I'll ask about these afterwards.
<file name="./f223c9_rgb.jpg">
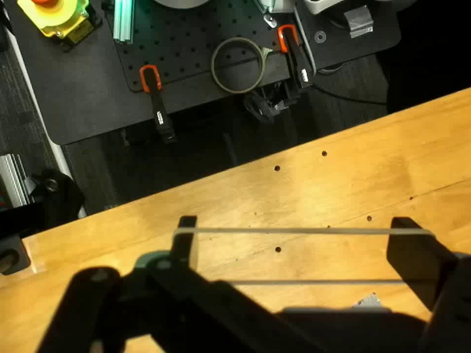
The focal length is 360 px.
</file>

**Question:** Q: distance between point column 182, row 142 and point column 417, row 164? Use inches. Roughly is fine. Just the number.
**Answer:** 36

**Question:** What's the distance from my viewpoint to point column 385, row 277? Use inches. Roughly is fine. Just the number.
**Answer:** 24

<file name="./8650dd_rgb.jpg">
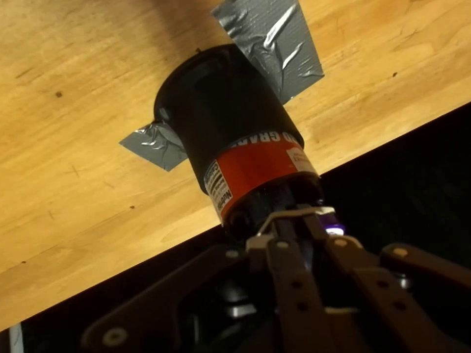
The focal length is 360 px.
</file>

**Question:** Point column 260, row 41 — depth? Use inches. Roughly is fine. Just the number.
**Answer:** 10

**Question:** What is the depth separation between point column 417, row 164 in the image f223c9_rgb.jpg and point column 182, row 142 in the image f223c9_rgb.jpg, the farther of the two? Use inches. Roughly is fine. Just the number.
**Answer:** 29

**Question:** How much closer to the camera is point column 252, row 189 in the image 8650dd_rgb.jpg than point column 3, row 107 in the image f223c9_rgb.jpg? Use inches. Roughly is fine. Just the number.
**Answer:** 34

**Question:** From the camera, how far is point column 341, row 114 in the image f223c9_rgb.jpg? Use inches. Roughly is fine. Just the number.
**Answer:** 55

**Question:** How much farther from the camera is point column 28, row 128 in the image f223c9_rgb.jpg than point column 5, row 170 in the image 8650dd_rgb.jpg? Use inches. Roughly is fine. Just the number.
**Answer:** 33

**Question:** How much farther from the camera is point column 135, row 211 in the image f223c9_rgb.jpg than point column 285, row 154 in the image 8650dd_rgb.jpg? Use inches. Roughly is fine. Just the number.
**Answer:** 13

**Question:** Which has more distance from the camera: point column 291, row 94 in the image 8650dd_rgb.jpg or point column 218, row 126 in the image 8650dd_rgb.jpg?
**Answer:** point column 291, row 94 in the image 8650dd_rgb.jpg

